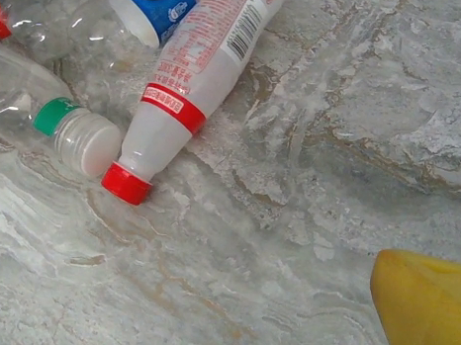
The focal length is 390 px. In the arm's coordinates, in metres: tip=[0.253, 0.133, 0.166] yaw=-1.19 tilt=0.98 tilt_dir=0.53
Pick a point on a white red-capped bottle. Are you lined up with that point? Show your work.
White red-capped bottle: pixel (202, 56)
Where the gripper would land, going straight down: (240, 315)
Error right in the picture ≈ -0.006 m
Error up in the picture ≈ 0.147 m
Picture right, in the arm's axes = (cos(yaw), sin(yaw)) = (cos(-1.19), sin(-1.19)) = (0.372, -0.928)
Picture up, in the arm's axes = (-sin(yaw), cos(yaw)) = (0.928, 0.372)
Move = error right × picture right + error up × picture up = -0.006 × (0.372, -0.928) + 0.147 × (0.928, 0.372) = (0.134, 0.060) m
Target = tip + move = (0.253, 0.133) + (0.134, 0.060) = (0.387, 0.193) m
Length of the move = √(0.134² + 0.060²) = 0.147 m
Lined up (within 0.02 m)? 0.147 ≥ 0.02, so no
